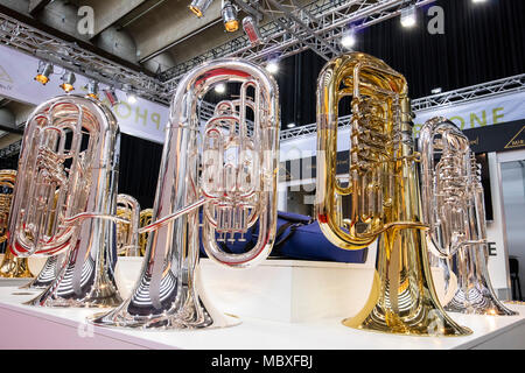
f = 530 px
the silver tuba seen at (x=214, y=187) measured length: 3.1 feet
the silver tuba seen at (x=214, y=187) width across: 1.4 feet
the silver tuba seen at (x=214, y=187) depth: 6.1 feet
